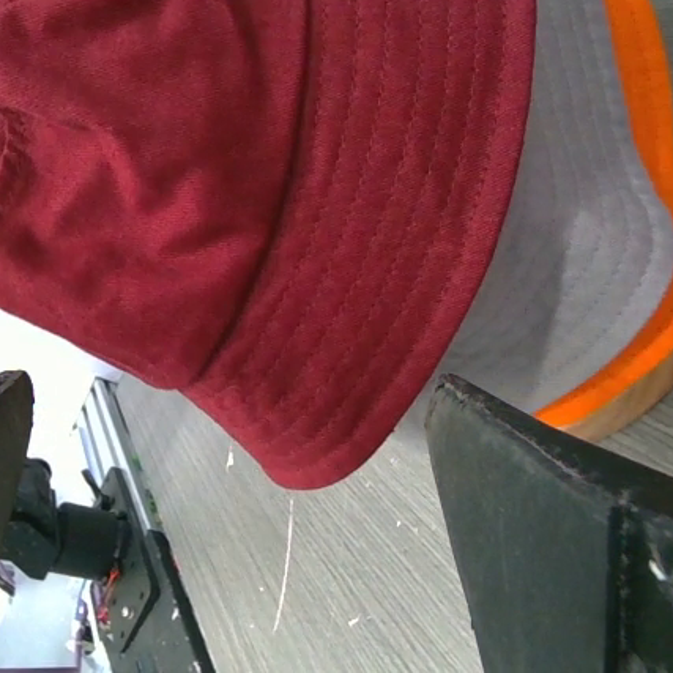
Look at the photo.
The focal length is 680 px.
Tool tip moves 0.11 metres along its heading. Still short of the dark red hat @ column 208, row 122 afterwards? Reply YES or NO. NO.
